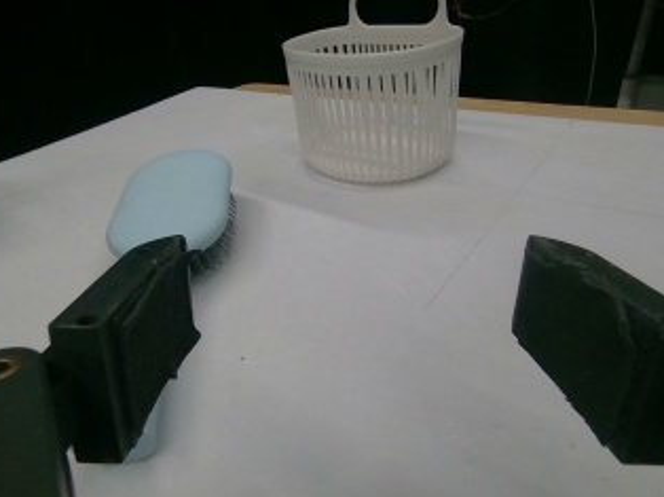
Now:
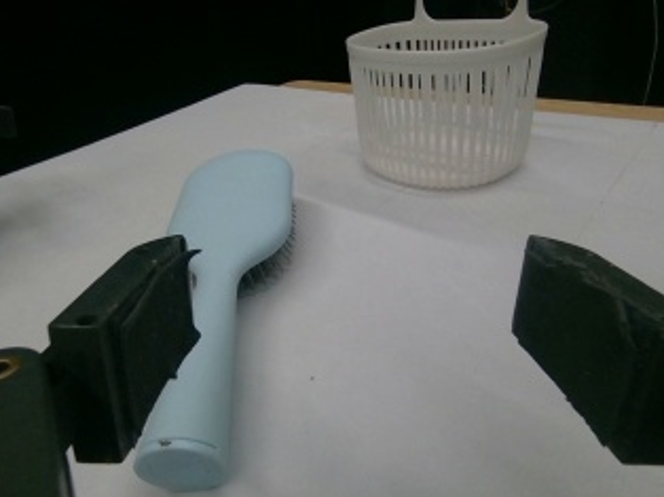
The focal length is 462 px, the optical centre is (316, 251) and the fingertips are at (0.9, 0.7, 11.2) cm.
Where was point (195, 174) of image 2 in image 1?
[137, 174]
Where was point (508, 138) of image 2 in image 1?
[433, 135]
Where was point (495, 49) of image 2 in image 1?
[416, 52]
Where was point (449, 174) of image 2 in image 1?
[382, 169]
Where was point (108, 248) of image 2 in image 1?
[55, 249]
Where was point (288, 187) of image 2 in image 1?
[226, 184]
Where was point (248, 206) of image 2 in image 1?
[185, 202]
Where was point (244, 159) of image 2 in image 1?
[184, 159]
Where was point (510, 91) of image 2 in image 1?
[435, 92]
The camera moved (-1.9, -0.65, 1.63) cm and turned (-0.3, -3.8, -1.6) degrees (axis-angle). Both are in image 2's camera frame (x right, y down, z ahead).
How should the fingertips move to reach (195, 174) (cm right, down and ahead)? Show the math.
Match in image 1: (137, 174)
Lens distortion: small
Corrected for the turn = (137, 174) rotated by (0.3, 3.8, 1.6) degrees = (173, 169)
Disparity in x = 173 - 195 = -22 px
Pixels from centre = 173 - 316 = -143 px
Depth = (focal length * move right - pixels from centre * move ahead) / disparity = (462 * (-1.9) - (-143) * 1.63) / (-22) = (-877.8 - (-233.09)) / (-22) = -644.71 / (-22) = 29.3 cm
Right of the camera = (x - centre x) * depth / focal length = (195 - 316) * 29.3 / 462 = -7.7 cm
Down from the camera = (y - centre y) * depth / focal length = (174 - 251) * 29.3 / 462 = -4.9 cm
Offset = (right, down, depth) - fingertips = (-7.7, -4.9, 29.3) - (0.9, 0.7, 11.2) = (-8.6, -5.6, 18.1) cm
If I closed now, would that point be between the fingertips? no
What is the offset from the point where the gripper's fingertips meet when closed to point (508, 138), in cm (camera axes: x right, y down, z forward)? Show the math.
Match in image 1: (433, 135)
Lens distortion: small
Corrected for the turn = (433, 135) rotated by (0.3, 3.8, 1.6) degrees = (470, 134)
Disparity in x = 470 - 508 = -38 px
Pixels from centre = 470 - 316 = 154 px
Depth = (focal length * move right - pixels from centre * move ahead) / disparity = (462 * (-1.9) - 154 * 1.63) / (-38) = (-877.8 - 251.02) / (-38) = -1128.82 / (-38) = 29.7 cm
Right of the camera ≈ 12.5 cm
Down from the camera ≈ -7.3 cm
Offset = (right, down, depth) - fingertips = (12.5, -7.3, 29.7) - (0.9, 0.7, 11.2) = (11.6, -8.0, 18.5) cm
If I closed now, would that point be between the fingertips? no
